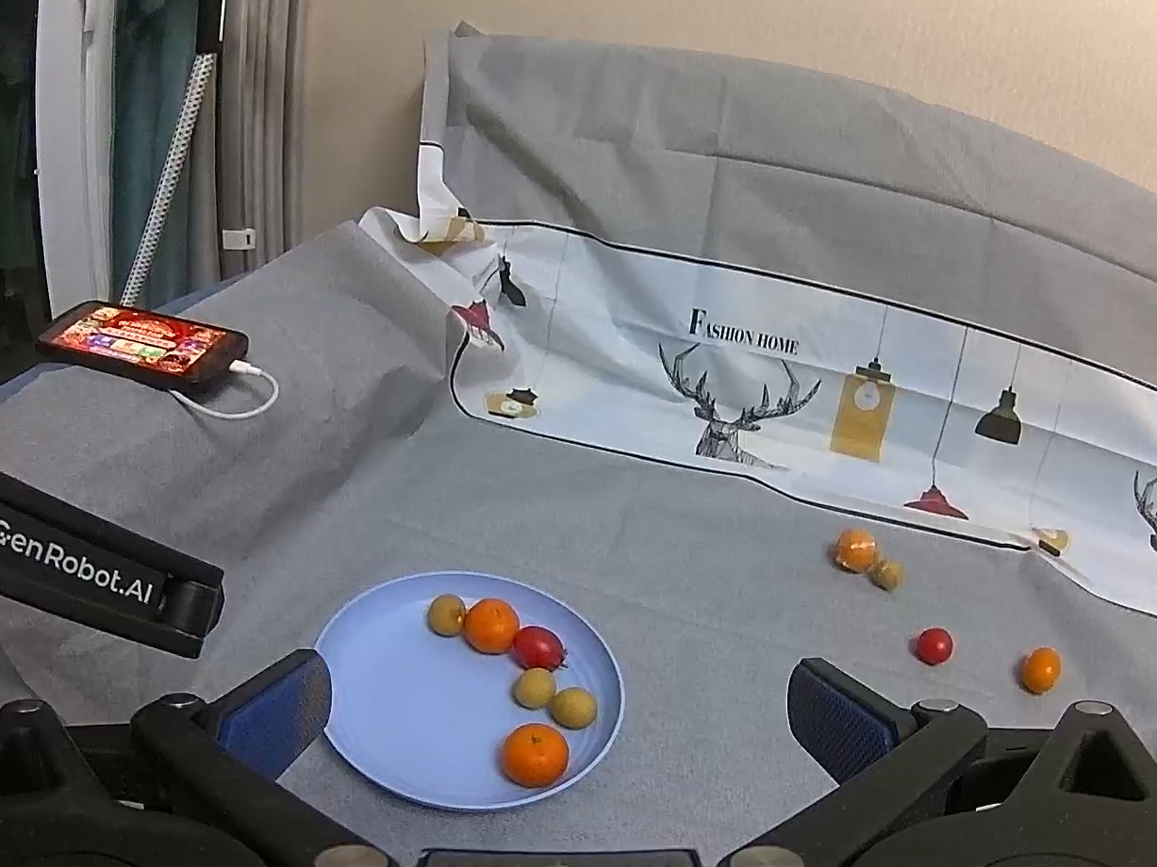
Using depth, how far is the small orange located at [532, 757] from the blue plate located at [422, 710]? A rough figure will do. Tell me briefly. -> About 3 inches apart.
width check, the small orange located at [532, 757] vs 3.3 inches: is it wider -> no
